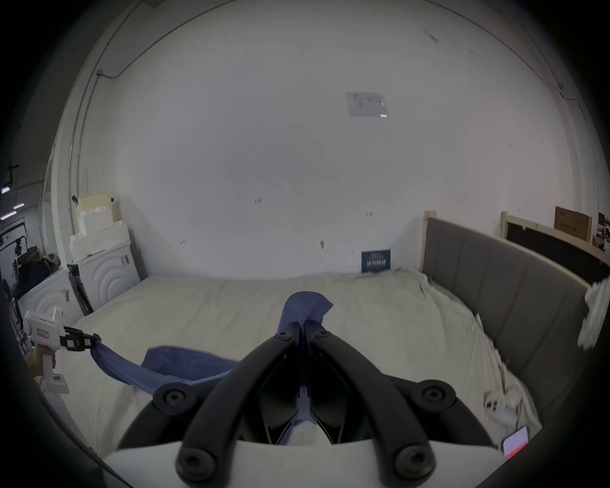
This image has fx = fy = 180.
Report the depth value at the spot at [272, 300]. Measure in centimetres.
about 80.4 cm
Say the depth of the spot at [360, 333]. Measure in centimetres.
about 53.1 cm
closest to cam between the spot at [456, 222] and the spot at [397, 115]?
the spot at [397, 115]
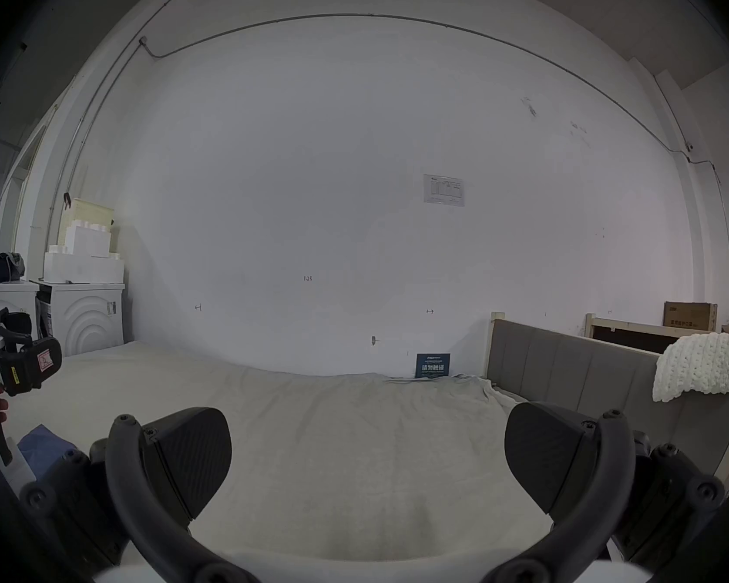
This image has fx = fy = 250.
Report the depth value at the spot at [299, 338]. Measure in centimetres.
about 119.7 cm
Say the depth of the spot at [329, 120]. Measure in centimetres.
about 118.0 cm
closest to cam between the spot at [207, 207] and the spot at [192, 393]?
the spot at [192, 393]
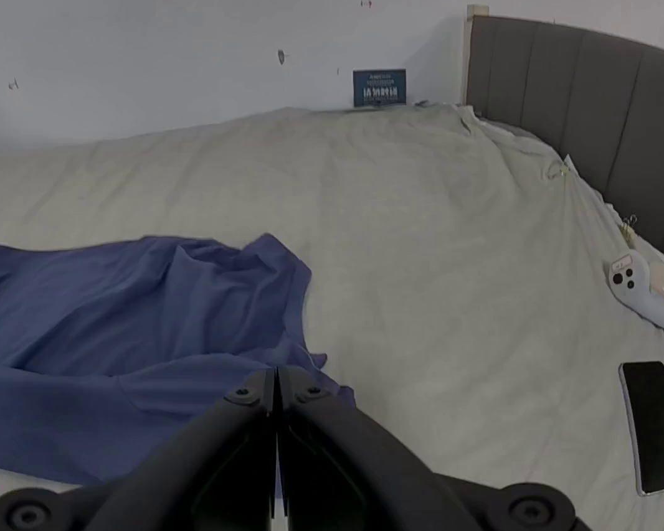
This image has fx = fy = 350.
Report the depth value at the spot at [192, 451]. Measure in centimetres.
about 6.5 cm
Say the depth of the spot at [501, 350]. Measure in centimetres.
about 34.5 cm
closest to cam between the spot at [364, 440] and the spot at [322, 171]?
the spot at [364, 440]
